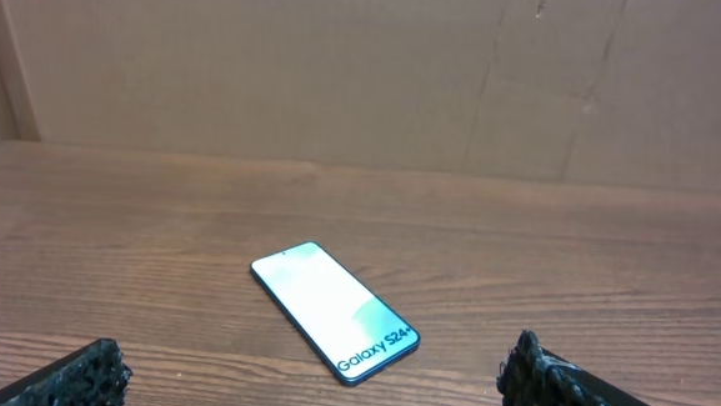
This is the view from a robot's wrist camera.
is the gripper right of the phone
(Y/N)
N
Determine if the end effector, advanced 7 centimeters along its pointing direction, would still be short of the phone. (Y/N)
Y
